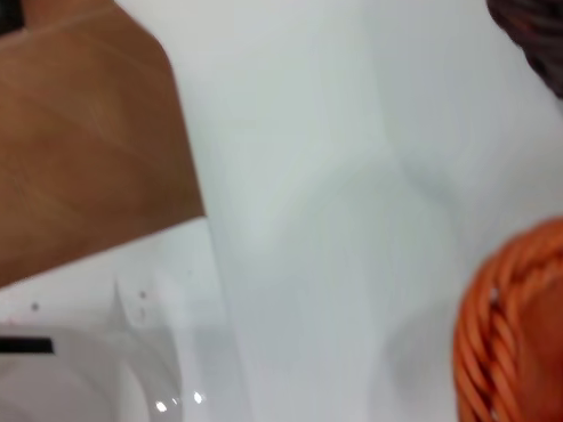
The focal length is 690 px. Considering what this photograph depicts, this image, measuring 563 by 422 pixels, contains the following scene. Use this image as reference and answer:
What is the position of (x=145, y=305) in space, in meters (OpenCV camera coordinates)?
(-0.161, 0.112, 0.834)

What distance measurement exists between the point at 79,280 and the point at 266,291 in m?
0.641

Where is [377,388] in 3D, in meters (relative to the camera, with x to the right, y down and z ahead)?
(0.036, 0.066, 0.258)

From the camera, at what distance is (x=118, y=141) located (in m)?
1.151

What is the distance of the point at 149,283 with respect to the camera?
2.755ft

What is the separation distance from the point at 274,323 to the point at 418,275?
59 millimetres

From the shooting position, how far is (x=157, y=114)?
1.140 meters

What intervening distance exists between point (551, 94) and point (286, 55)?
10.8 centimetres

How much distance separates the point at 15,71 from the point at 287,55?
1.054 metres

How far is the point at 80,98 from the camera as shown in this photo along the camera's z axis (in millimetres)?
1183

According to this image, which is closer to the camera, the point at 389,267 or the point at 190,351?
the point at 389,267

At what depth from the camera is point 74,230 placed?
1.146 meters

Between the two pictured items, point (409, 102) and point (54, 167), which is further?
point (54, 167)

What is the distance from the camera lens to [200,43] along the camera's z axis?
0.997 ft

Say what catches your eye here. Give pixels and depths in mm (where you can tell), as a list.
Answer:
- orange basket (548, 370)
- wooden floor (56, 140): 1179 mm

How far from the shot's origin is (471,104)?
0.269 meters

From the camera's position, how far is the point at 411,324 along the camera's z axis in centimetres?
25.9

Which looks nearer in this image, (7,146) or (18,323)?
(18,323)
